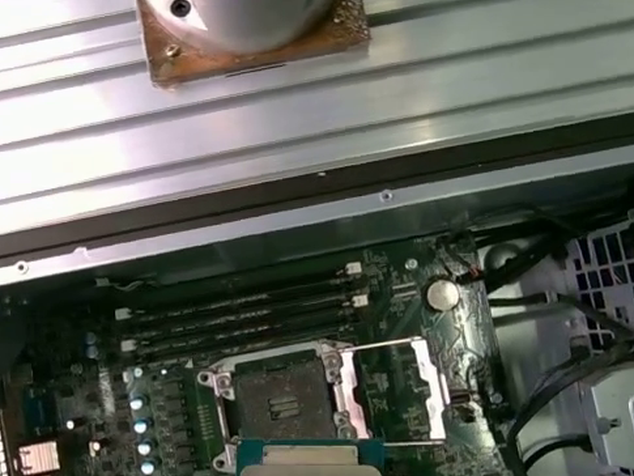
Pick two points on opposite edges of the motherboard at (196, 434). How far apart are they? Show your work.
True size ≈ 30.0 cm
Endpoints: (20, 456), (504, 397)
Size in pixels = √((504 − 20)² + (456 − 397)²) = 488 px
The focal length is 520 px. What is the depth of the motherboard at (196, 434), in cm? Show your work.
Distance = focal length × true size / size in pixels = 520 × 30.0 / 488 = 32.0 cm
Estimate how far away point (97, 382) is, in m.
0.337
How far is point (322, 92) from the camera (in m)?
0.368
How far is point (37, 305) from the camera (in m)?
0.304
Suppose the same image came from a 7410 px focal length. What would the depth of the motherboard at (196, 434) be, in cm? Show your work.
Distance = focal length × true size / size in pixels = 7410 × 30.0 / 488 = 455.5 cm
